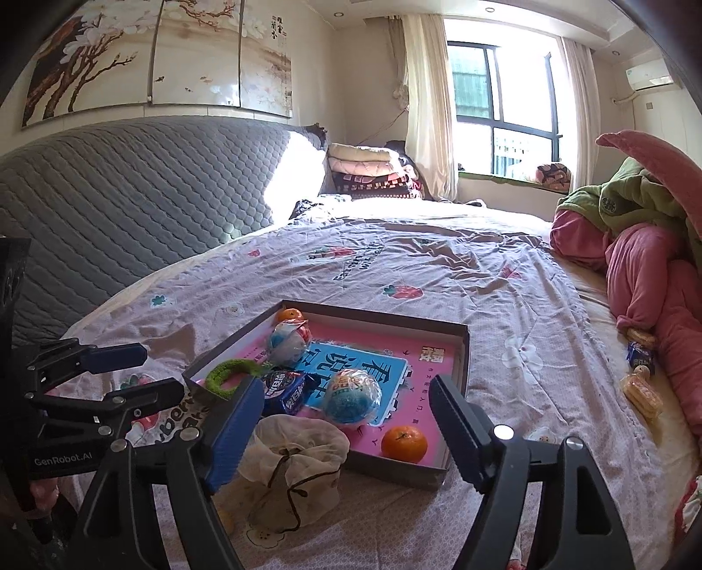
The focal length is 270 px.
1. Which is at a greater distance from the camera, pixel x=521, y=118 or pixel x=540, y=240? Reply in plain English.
Of the two, pixel x=521, y=118 and pixel x=540, y=240, the farther is pixel x=521, y=118.
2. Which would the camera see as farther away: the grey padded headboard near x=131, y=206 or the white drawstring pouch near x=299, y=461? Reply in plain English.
Of the two, the grey padded headboard near x=131, y=206 and the white drawstring pouch near x=299, y=461, the farther is the grey padded headboard.
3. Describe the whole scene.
A bedroom is lit by daylight from a window, with a large bed covered by a patterned sheet. An open box with a pink interior holds several small items, with a sheer drawstring pouch in front of it. Pink and green bedding is bunched up on the right, and floral artwork hangs on the wall at the left.
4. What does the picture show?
Black gripper jaws are in front of a shallow box of small items on a bed in a sunlit bedroom.
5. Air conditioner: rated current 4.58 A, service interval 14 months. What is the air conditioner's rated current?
The air conditioner's rated current is 4.58 A.
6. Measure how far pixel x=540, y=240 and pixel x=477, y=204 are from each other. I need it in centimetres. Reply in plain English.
The 3D distance between pixel x=540, y=240 and pixel x=477, y=204 comes to 162.2 cm.
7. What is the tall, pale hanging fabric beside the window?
A curtain
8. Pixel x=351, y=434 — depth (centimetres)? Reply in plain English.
Relative to the camera, pixel x=351, y=434 sits at a depth of 23.2 cm.
